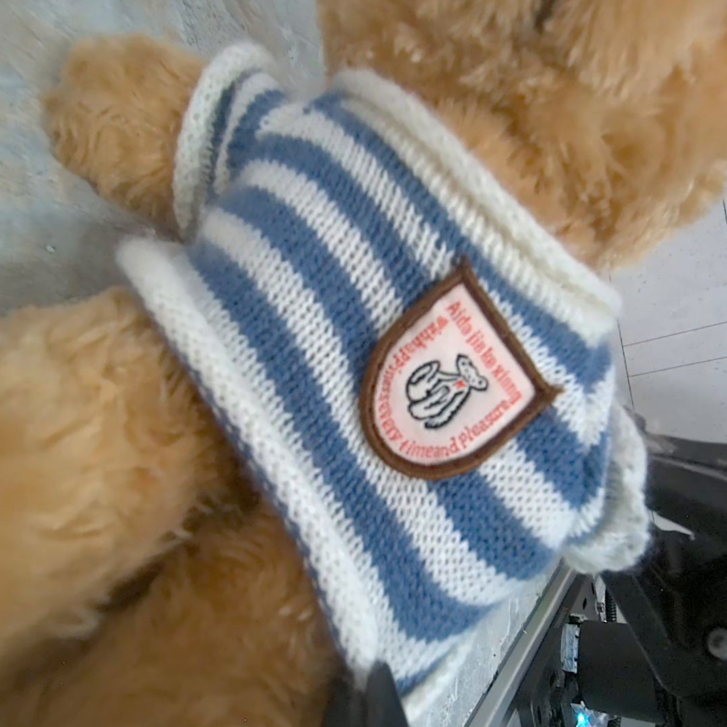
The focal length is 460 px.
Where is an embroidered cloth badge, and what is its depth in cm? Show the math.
Pixel: (455, 390)
Endpoints: (372, 446), (509, 329)
Size in the image = √((509 - 372)² + (446 - 329)²) = 180 px
Physical size ≈ 3.5 cm
Distance from the camera = focal length · physical size / size in the image = 460 · 3.5 / 180 = 8.9 cm
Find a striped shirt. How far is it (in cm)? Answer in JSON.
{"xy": [337, 203], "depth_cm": 9.1}
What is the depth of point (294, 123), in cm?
10.2
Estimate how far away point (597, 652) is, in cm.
34.6
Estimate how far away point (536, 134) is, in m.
0.091
